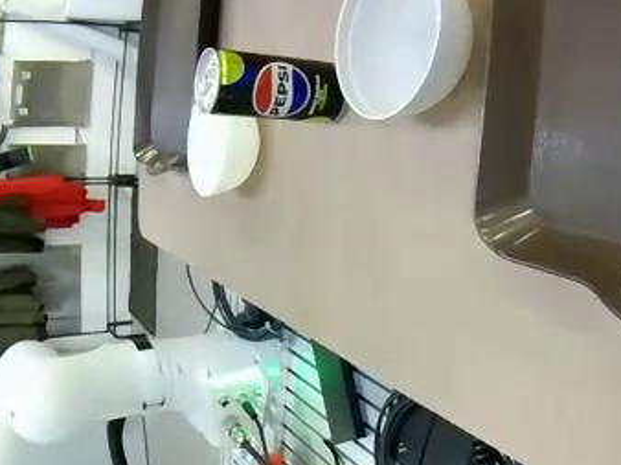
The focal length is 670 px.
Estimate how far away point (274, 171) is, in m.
0.648
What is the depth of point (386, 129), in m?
0.482
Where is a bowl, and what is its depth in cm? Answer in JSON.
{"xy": [405, 21], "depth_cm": 43.8}
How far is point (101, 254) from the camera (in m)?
4.389
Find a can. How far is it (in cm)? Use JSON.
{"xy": [241, 85], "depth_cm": 47.0}
